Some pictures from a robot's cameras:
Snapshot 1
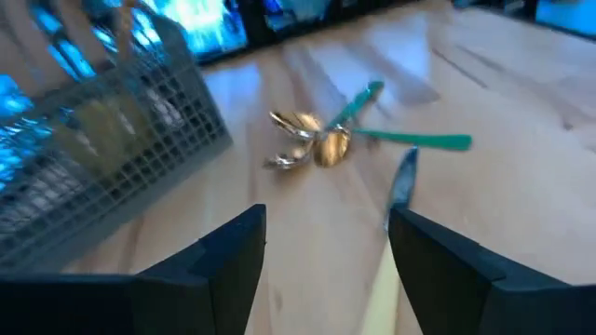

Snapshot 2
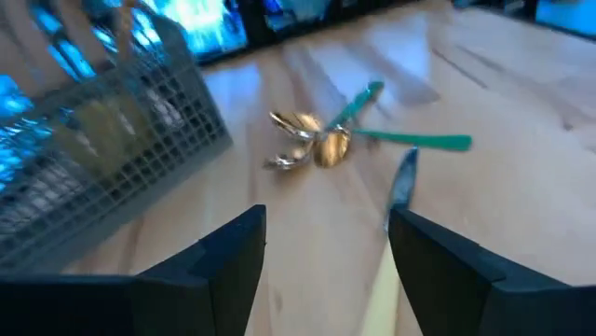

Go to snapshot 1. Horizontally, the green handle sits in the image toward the right.
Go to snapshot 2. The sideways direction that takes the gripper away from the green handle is left.
